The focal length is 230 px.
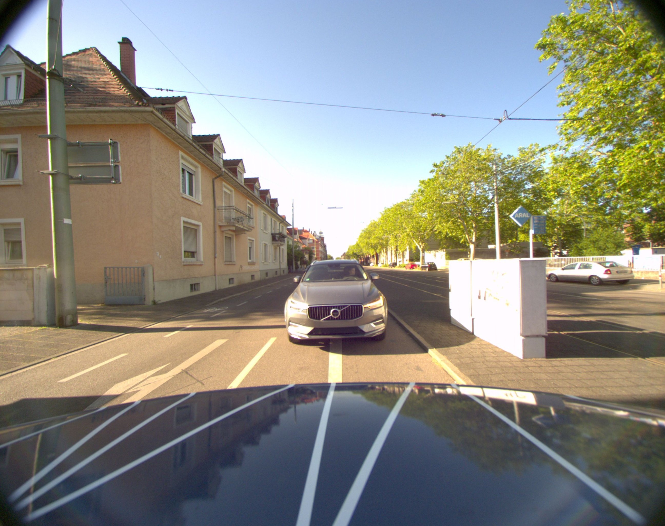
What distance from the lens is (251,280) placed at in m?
19.9

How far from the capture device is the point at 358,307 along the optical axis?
3.97 meters

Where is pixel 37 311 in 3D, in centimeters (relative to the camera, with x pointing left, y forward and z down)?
(732, 577, 114)

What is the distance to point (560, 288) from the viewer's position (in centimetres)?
1306

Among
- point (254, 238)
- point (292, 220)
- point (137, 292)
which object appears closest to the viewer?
point (137, 292)

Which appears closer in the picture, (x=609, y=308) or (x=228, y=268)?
(x=609, y=308)

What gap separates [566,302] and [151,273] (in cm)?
1515

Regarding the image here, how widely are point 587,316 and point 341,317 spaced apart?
687 cm

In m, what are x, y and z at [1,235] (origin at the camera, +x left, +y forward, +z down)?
(13.39, 9.41, -1.23)

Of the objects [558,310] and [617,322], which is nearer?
[617,322]

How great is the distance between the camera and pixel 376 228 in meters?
72.5

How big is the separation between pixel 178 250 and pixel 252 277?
10.1 m

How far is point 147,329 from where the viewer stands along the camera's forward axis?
6.61 m

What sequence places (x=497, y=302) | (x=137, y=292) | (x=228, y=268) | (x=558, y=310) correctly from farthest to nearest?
(x=228, y=268) > (x=137, y=292) > (x=558, y=310) > (x=497, y=302)

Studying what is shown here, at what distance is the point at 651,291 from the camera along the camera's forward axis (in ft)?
37.8

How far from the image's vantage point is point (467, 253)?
4355 centimetres

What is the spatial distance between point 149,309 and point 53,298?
335cm

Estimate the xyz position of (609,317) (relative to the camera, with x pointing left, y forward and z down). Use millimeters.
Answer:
(-6998, 5916, 1316)

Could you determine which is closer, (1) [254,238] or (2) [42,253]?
(2) [42,253]

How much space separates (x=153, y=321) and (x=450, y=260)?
4373 cm

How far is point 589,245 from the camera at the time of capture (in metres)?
22.3

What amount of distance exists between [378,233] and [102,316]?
70686 mm

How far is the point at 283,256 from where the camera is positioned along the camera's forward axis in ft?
109
